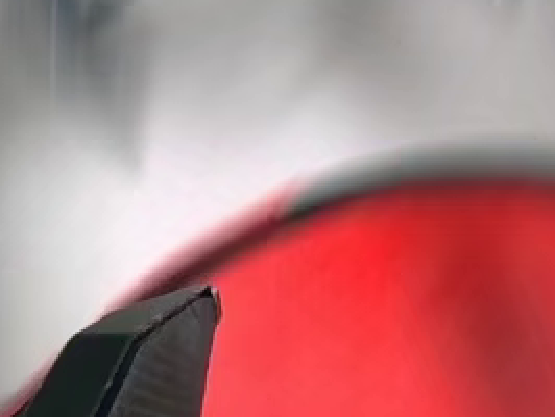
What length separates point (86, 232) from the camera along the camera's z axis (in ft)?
0.969

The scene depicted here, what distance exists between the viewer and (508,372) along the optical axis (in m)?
0.237

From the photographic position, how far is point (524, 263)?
25.3 centimetres

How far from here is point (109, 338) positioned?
0.270 feet

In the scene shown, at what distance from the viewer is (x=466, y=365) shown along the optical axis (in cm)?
24.1

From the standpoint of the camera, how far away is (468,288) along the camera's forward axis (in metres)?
0.253
